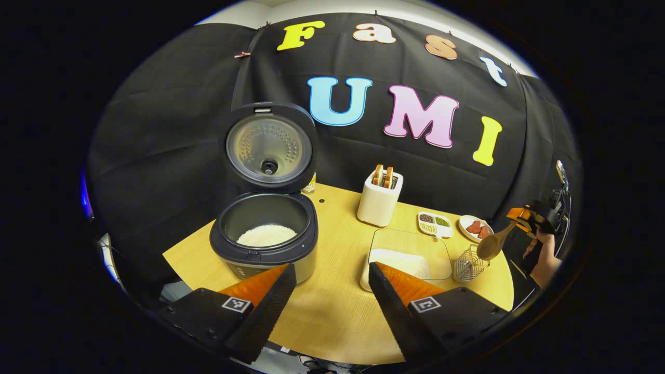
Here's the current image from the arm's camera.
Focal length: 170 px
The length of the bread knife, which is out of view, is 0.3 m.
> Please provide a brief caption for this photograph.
Gripper facing a table with kitchen items
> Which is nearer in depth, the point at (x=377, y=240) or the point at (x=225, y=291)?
point at (x=225, y=291)
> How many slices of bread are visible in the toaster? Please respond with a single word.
Two
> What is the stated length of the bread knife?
The stated length of the bread knife is 0.3 m.
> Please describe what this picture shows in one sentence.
A fisheye view shows a two-jawed gripper in front of a wooden table holding an open rice cooker, a toaster and other kitchen items, with colourful letters on a black curtain behind it.
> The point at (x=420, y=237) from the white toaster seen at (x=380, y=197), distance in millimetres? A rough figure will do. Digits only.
227
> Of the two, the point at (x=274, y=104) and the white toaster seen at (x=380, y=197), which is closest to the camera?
point at (x=274, y=104)
